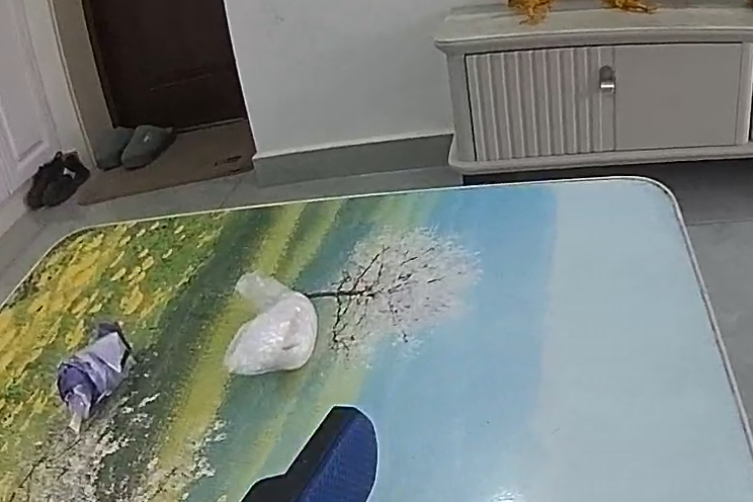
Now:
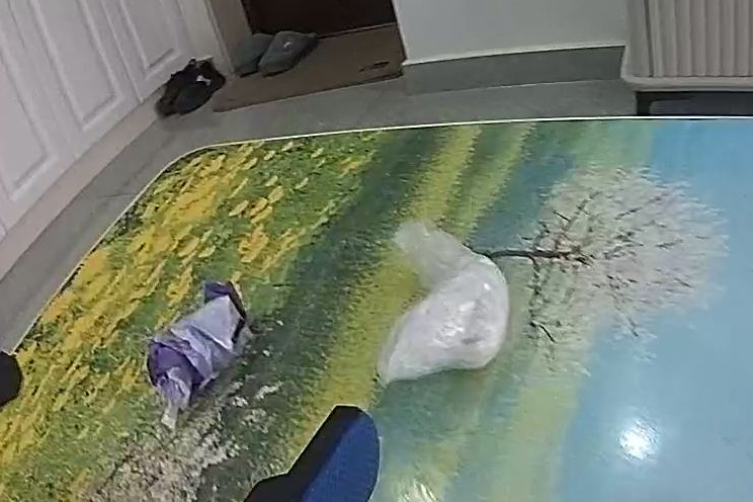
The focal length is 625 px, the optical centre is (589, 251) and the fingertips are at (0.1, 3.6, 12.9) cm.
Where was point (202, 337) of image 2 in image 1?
[99, 361]
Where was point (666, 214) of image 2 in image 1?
[436, 259]
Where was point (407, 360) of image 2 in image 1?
[243, 359]
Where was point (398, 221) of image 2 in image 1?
[240, 275]
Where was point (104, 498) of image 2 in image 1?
[25, 489]
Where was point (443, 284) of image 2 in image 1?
[268, 308]
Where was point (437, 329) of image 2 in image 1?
[264, 338]
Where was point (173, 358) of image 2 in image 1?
[77, 376]
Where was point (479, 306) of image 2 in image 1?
[294, 323]
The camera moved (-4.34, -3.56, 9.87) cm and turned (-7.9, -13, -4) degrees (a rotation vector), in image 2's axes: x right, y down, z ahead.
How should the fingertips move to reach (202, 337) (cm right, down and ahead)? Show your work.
Match in image 1: (99, 361)
Lens distortion: too large to triangulate
Depth by eye ≈ 24.5 cm
Right of the camera ≈ -17.7 cm
Down from the camera ≈ 3.9 cm
Offset = (right, down, depth) - fingertips = (-17.7, 3.9, 24.5) - (0.1, 3.6, 12.9) = (-17.8, 0.3, 11.6) cm
Between the fingers? no
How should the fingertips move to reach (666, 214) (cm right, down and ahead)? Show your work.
Match in image 1: (436, 259)
Lens distortion: small
With the camera's turn undone = (436, 259) rotated by (7.9, 13, 4) degrees = (583, 168)
Disparity in x = 583 - 666 = -83 px
Pixels from centre = 583 - 589 = -6 px
Depth = (focal length · move right - pixels from centre · move ahead) / disparity = (625 · (-4.34) - (-6) · 9.87) / (-83) = (-2712.5 - (-59.22)) / (-83) = -2653.28 / (-83) = 32.0 cm
Right of the camera = (x - centre x) · depth / focal length = (666 - 589) · 32.0 / 625 = 3.9 cm
Down from the camera = (y - centre y) · depth / focal length = (214 - 251) · 32.0 / 625 = -1.9 cm
Offset = (right, down, depth) - fingertips = (3.9, -1.9, 32.0) - (0.1, 3.6, 12.9) = (3.8, -5.5, 19.1) cm
Between the fingers? no
